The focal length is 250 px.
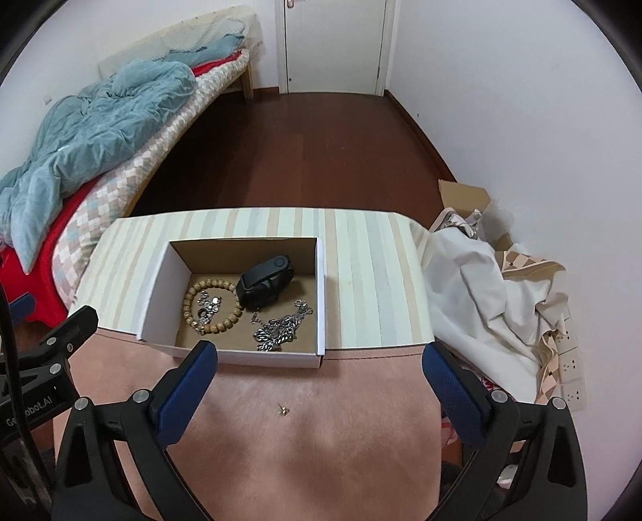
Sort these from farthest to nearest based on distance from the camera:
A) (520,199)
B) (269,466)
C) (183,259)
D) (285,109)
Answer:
(285,109) → (520,199) → (183,259) → (269,466)

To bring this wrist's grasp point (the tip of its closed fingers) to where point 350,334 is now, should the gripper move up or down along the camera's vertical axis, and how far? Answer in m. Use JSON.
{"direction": "down", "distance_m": 0.033}

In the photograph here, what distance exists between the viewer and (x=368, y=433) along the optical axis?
0.214 metres

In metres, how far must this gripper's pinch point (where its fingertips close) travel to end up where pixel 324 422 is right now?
0.148

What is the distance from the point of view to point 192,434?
0.203m

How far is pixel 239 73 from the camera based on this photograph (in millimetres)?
1207

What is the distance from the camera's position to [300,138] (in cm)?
129.7

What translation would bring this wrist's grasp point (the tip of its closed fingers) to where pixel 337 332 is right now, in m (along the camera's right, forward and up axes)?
(0.019, 0.143, -0.030)

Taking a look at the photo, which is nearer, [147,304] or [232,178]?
[147,304]

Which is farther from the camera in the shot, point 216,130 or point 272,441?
point 216,130

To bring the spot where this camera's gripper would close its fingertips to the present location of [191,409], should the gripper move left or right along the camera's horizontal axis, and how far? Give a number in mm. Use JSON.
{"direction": "left", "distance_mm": 49}

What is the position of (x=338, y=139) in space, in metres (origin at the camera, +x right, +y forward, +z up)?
(0.114, 1.302, 0.783)

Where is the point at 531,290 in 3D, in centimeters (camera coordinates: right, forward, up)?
(53.6, 45.4, -4.4)

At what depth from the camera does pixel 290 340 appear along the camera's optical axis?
0.264 m

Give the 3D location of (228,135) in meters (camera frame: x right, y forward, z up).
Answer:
(-0.584, 1.340, 0.884)

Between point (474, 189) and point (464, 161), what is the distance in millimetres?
280

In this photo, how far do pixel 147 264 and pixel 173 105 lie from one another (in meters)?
0.699

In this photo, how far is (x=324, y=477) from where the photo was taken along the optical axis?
0.188 m

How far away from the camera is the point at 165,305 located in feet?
0.786

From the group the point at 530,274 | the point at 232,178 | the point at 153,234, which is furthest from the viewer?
the point at 232,178

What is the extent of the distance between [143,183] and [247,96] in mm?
1744

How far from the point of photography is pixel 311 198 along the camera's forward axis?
1019mm

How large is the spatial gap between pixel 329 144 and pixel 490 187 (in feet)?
2.901

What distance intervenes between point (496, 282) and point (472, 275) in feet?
0.264

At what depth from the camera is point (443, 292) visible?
663mm

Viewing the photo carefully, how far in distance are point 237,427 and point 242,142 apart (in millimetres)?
1466
